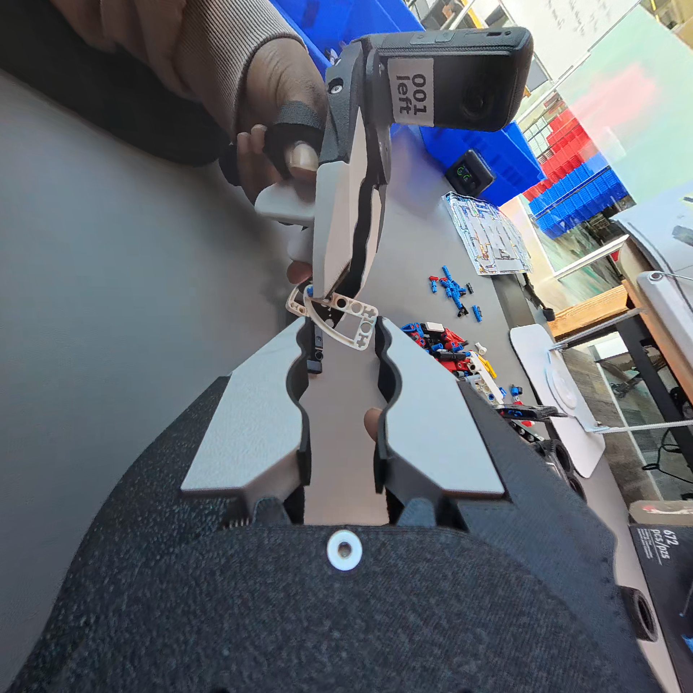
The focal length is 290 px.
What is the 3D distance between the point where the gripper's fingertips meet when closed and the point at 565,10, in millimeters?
3360

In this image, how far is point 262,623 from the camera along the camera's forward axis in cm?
4.2

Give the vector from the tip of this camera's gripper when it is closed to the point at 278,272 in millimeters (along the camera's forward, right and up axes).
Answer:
(81, -55, 45)

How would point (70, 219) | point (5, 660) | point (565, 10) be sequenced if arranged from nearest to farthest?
point (5, 660) < point (70, 219) < point (565, 10)

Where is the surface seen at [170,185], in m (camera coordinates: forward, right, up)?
(0.209, -0.126, 0.116)

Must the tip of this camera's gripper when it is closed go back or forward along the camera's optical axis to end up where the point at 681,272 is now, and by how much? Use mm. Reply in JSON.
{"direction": "forward", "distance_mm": 179}

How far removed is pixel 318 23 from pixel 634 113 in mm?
4915

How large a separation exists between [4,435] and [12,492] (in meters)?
0.023

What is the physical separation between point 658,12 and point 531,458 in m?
6.279

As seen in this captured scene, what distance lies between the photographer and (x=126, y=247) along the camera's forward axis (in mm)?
175

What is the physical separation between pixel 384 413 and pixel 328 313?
8.0cm

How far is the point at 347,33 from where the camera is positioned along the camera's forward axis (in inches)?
19.69

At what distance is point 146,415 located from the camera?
148 mm

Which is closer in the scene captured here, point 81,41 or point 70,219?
point 70,219

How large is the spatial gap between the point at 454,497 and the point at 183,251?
211 mm

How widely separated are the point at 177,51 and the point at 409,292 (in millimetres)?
264

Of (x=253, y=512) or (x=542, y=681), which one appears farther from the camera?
(x=253, y=512)

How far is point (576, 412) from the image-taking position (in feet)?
1.498

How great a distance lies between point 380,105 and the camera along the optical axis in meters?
0.177

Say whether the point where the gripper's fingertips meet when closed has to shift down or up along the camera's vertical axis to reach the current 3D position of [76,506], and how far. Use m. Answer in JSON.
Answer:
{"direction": "down", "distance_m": 0.082}

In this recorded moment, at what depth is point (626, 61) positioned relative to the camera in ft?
11.177

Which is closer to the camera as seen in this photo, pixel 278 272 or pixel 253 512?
pixel 253 512

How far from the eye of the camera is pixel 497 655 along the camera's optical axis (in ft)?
0.129

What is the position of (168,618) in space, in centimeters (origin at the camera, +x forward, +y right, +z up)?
(4.2, -2.6, -3.9)

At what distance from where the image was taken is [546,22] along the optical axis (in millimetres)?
2083

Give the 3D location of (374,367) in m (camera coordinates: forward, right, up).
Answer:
(0.254, 0.024, -0.018)

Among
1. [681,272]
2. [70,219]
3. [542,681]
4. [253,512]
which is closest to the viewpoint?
[542,681]
